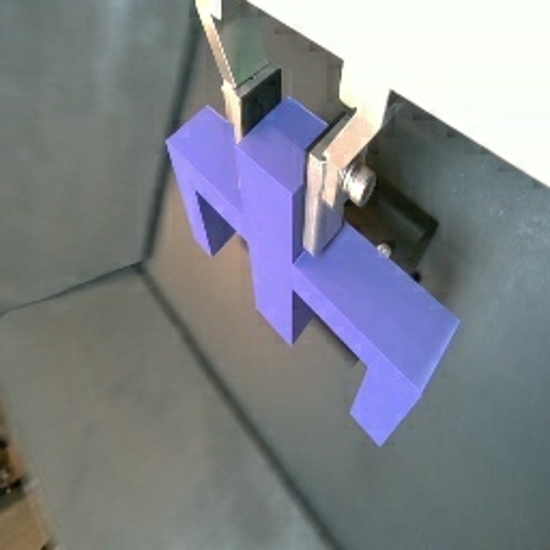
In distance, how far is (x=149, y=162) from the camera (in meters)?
0.372

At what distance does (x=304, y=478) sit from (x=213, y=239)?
0.680 feet

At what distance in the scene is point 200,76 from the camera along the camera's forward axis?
0.332 meters

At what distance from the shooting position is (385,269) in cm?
14.3

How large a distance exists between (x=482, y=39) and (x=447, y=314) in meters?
0.091

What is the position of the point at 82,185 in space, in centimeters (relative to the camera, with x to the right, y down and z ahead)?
(-21.2, -7.6, 37.9)

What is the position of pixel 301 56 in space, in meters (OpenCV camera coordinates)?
(0.026, -0.131, 0.267)

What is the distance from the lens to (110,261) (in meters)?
0.422

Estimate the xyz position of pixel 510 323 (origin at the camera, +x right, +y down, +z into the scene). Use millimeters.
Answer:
(151, 23, 208)

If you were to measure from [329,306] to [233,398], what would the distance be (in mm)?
255

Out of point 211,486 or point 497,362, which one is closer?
point 497,362

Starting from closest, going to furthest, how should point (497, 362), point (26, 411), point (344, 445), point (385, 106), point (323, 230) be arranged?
point (385, 106), point (323, 230), point (497, 362), point (344, 445), point (26, 411)

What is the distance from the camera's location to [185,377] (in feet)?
1.248

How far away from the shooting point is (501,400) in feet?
0.709

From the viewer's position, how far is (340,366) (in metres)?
0.284

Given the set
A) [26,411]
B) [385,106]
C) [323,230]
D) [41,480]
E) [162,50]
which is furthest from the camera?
[26,411]

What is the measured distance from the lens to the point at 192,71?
1.110 feet

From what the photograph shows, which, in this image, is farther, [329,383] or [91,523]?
[91,523]

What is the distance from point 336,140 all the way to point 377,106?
0.054 feet

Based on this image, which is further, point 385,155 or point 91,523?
point 91,523

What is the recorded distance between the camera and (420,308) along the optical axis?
135 millimetres

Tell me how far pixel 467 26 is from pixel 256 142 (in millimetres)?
84
